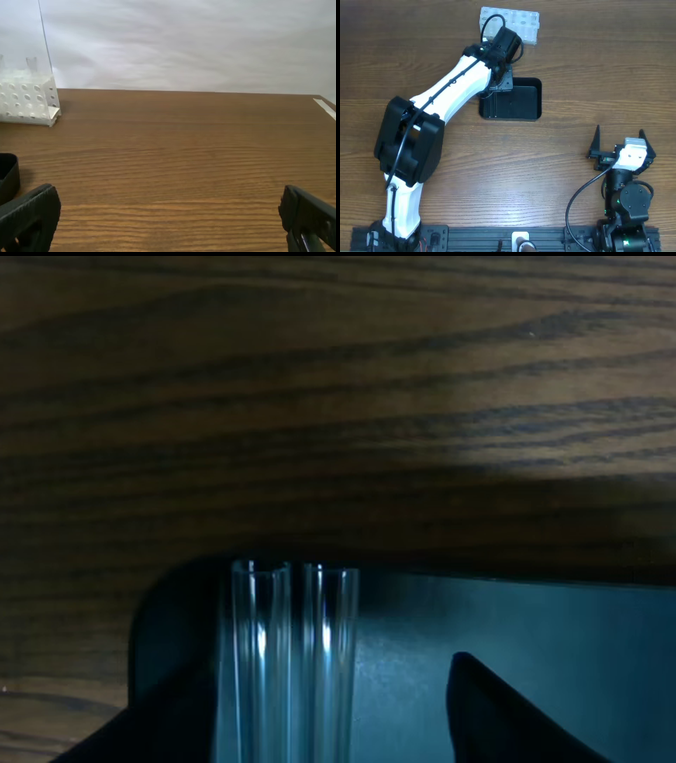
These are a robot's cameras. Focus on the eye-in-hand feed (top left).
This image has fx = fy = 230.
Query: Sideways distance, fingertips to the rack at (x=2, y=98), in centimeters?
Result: Around 32.4 centimeters to the left.
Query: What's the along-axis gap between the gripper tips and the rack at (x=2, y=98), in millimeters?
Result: Approximately 287 millimeters.
